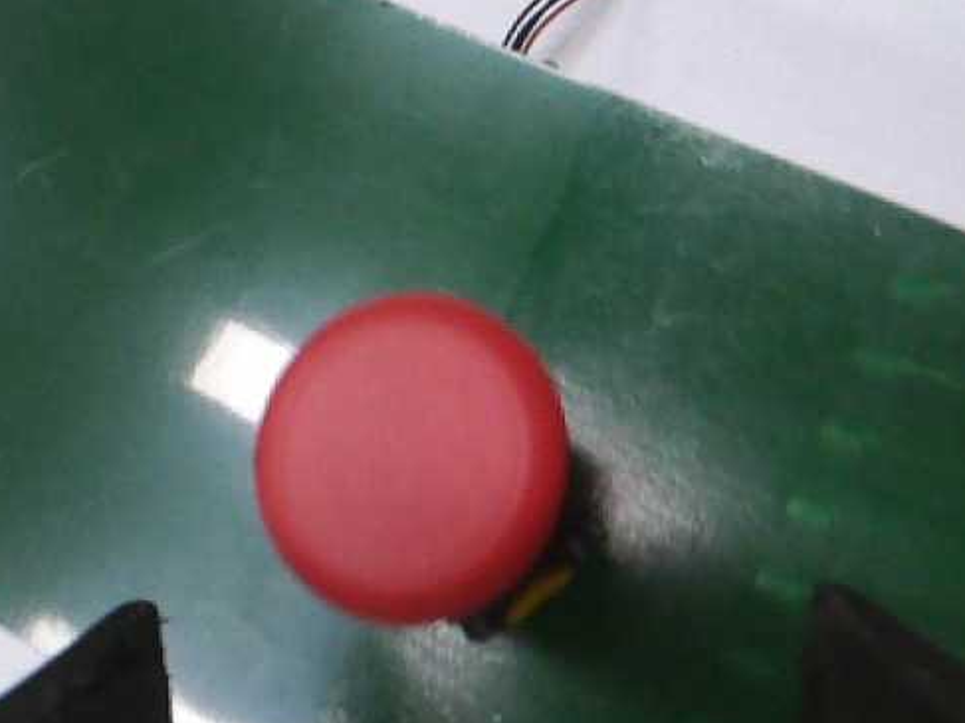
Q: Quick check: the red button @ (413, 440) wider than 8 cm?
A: No.
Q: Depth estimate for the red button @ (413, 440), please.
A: About 12 cm.
